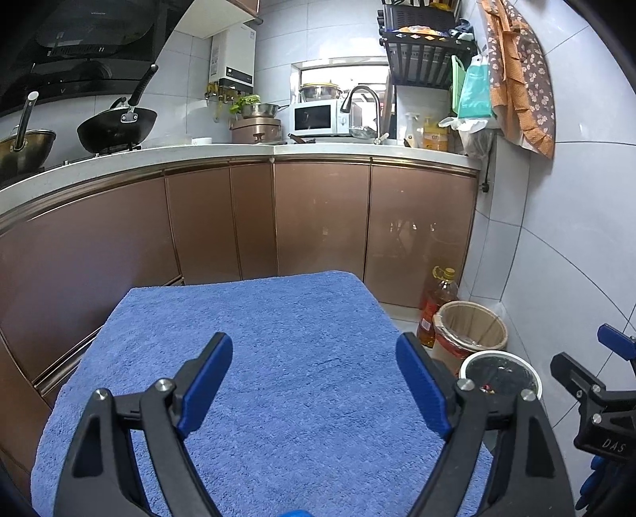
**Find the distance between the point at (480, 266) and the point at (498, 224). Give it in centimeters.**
The distance of the point at (480, 266) from the point at (498, 224) is about 17 cm.

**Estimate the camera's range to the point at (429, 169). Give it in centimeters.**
Along the camera's viewing axis, the point at (429, 169) is 83 cm out.

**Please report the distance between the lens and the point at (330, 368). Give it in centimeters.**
In camera coordinates, the point at (330, 368) has a depth of 33 cm.

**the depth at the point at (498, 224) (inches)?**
The estimated depth of the point at (498, 224) from the camera is 26 in.

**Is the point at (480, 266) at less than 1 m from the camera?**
yes

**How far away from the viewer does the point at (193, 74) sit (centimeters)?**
The point at (193, 74) is at a depth of 96 cm.

